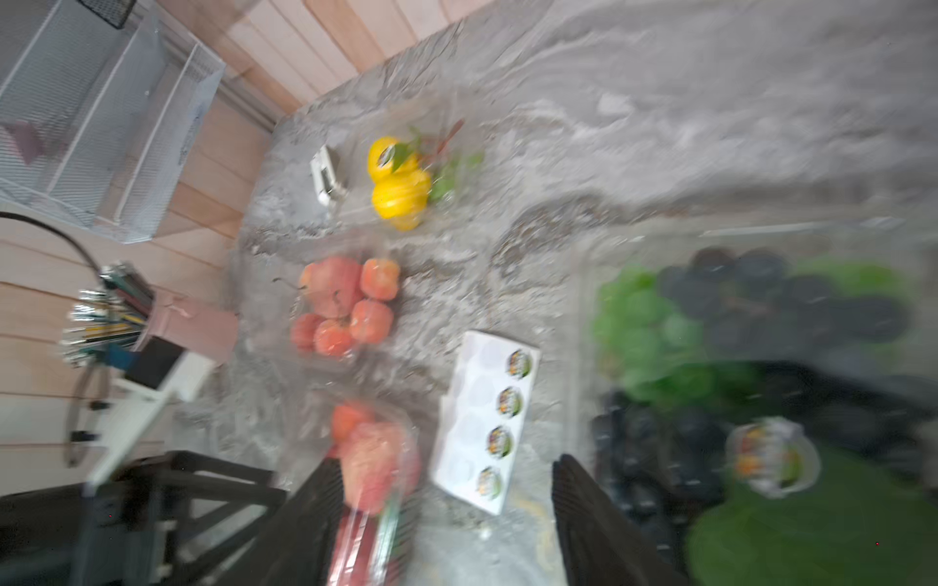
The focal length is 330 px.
From the wrist camera view, is the grape box seen at column 736, row 324 on the gripper's left side?
A) No B) Yes

A

Please report the distance between the lens and the grape box seen at column 736, row 324.
A) 8 cm B) 3 cm C) 15 cm D) 5 cm

C

